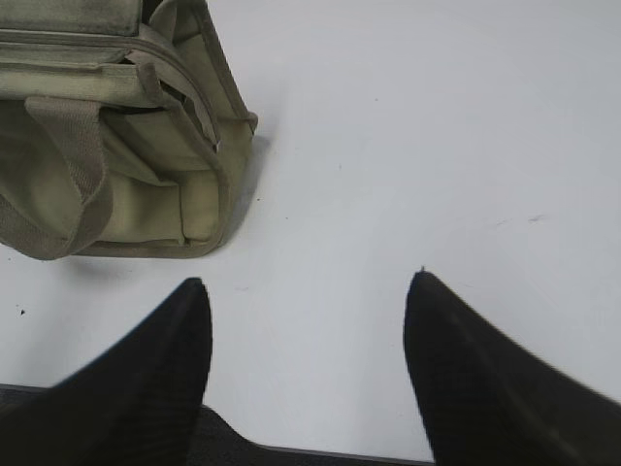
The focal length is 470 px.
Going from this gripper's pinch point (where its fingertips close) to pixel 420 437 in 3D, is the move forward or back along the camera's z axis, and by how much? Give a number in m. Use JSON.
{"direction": "forward", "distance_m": 0.171}

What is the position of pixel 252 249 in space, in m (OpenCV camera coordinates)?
(-0.049, 0.027, 0.386)

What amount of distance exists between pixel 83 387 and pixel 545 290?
0.33 m

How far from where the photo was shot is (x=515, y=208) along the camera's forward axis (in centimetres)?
37.1

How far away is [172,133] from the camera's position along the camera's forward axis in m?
0.30

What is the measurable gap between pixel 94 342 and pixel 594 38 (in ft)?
1.69

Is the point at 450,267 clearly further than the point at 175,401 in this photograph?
Yes

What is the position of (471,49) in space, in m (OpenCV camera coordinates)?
(0.158, -0.165, 0.477)

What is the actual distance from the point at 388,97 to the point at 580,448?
1.406 feet

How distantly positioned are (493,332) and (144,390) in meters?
0.06

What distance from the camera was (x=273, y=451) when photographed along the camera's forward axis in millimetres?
300

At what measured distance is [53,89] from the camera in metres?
0.27

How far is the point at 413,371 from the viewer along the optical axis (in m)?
0.11

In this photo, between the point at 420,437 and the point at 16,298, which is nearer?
the point at 420,437

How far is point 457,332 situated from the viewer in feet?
0.29

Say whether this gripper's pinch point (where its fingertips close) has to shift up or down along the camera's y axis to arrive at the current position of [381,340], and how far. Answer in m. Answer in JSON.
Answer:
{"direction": "down", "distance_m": 0.061}

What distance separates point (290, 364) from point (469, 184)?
7.90 inches

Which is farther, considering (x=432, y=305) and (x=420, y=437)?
(x=420, y=437)

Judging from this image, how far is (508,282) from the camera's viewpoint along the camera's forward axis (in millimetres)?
339

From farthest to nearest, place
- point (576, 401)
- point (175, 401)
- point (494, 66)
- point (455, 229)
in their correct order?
point (494, 66) > point (455, 229) > point (175, 401) > point (576, 401)

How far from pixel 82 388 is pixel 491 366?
0.212ft

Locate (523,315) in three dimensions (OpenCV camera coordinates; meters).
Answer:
(0.143, 0.068, 0.325)

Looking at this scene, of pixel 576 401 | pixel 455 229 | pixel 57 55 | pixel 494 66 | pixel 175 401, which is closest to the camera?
pixel 576 401

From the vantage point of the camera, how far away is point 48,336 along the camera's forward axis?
1.213 ft

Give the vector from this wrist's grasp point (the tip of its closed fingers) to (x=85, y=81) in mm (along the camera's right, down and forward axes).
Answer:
(-123, -99, 141)

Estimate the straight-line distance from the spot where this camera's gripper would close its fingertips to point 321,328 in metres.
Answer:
0.23

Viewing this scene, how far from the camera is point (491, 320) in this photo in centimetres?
32.6
